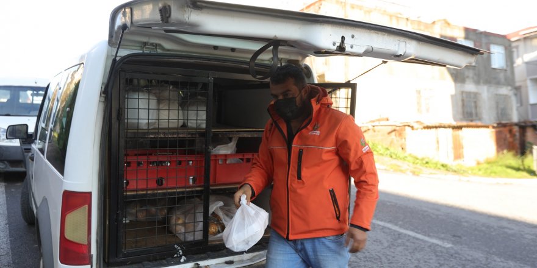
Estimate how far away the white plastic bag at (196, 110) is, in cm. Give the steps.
Endpoints: (196, 97), (196, 128)
Physical size: about 26.5 cm
Size in the image = 128 - 97 = 31 px
Focal length: about 410 px
Depth = focal length * physical size / size in the image = 410 * 26.5 / 31 = 350.5 cm
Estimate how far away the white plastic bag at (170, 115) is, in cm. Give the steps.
Endpoints: (170, 100), (170, 128)
Physical size: about 22.9 cm
Size in the image = 128 - 100 = 28 px
Depth = focal length * physical size / size in the image = 410 * 22.9 / 28 = 335.3 cm
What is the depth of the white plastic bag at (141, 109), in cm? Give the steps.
Endpoints: (141, 90), (141, 129)
Physical size: about 28.8 cm
Size in the image = 129 - 90 = 39 px
Depth = focal length * physical size / size in the image = 410 * 28.8 / 39 = 302.8 cm
